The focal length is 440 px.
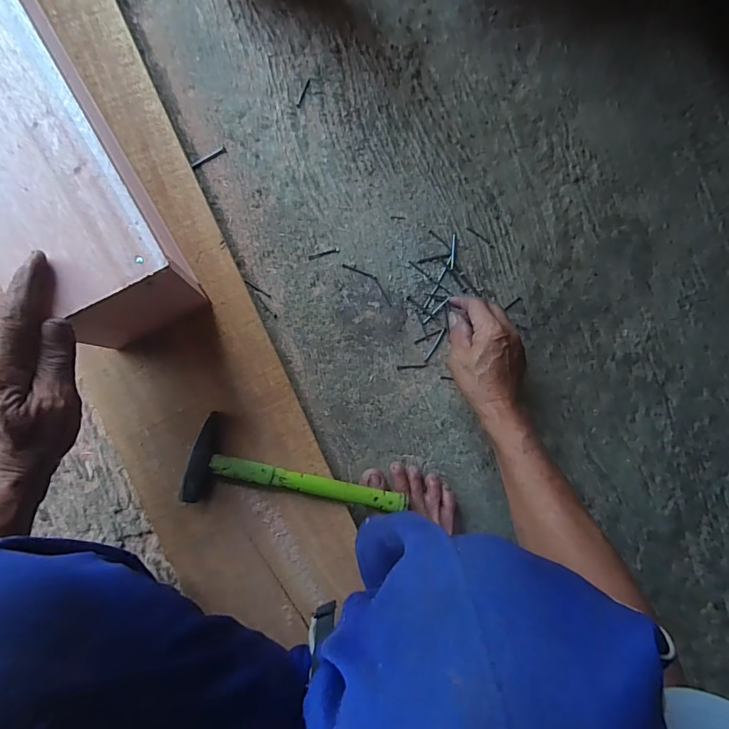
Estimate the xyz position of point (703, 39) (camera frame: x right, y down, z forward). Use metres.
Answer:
(0.476, -0.456, 0.613)

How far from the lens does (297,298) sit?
522 mm

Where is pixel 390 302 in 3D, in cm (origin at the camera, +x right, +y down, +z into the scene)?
(3.2, -7.6, 53.6)

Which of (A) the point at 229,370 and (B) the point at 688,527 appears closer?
(A) the point at 229,370

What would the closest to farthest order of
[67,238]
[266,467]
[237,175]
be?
1. [67,238]
2. [266,467]
3. [237,175]

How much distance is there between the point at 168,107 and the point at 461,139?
354 mm

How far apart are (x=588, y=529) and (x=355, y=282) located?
354mm

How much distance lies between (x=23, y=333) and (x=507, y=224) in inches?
20.25

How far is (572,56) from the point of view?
1.893 feet

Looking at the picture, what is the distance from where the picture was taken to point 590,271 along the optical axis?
0.567m

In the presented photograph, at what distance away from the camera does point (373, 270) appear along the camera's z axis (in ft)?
1.754

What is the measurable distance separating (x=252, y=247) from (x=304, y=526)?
326 mm

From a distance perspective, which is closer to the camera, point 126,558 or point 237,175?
point 126,558

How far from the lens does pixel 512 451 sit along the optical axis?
42.5 cm

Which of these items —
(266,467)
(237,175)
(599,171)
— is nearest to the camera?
(266,467)

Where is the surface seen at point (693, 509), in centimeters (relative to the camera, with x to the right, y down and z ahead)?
(44.1, 19.5, 58.7)

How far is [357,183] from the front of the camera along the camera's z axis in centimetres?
53.7

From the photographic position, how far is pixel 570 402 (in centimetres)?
56.4

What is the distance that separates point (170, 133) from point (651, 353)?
2.120 ft

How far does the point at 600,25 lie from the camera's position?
58.4 cm

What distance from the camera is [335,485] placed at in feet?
1.566

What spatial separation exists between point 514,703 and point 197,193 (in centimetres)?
50.5

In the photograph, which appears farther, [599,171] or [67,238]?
[599,171]
